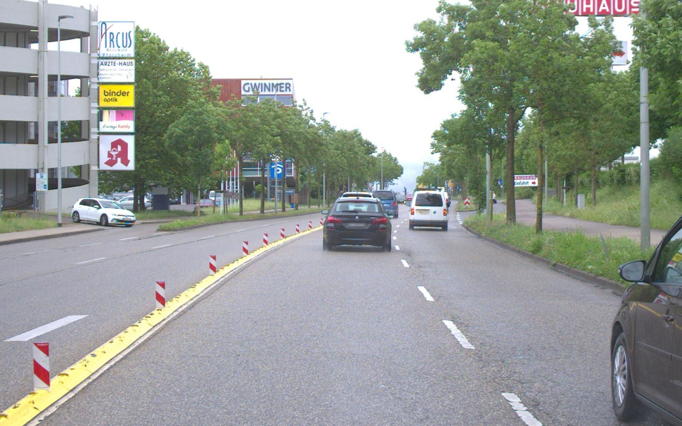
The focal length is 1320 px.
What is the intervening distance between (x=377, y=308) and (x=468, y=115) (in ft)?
172

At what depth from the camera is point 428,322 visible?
16258 mm

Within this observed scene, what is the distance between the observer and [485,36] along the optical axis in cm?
4604

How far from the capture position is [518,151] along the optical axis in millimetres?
49560

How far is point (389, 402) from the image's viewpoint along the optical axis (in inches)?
391

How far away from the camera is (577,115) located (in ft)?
132

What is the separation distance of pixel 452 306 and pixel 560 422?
9.38m

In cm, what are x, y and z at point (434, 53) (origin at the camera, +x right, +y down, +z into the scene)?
(344, -580, 4849)

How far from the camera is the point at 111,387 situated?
10383 mm

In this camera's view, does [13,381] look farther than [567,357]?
No

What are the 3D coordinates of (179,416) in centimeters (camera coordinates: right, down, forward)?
(-112, 139, 914)

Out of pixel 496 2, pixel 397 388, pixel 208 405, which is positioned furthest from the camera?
pixel 496 2

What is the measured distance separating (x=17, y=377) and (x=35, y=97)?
70.8 m

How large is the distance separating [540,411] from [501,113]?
146 ft

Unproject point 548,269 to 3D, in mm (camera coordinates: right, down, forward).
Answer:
(4562, 1221, 29063)

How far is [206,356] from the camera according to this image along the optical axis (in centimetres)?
1253

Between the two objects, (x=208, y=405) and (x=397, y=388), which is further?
(x=397, y=388)

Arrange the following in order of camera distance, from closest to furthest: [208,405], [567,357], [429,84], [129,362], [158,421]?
[158,421] < [208,405] < [129,362] < [567,357] < [429,84]

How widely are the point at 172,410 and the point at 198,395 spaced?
1.95 ft

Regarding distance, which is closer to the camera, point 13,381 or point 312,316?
point 13,381

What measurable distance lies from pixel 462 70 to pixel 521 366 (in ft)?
120

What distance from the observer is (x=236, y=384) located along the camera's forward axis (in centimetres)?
1064

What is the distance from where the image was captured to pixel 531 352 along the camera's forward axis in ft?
42.8
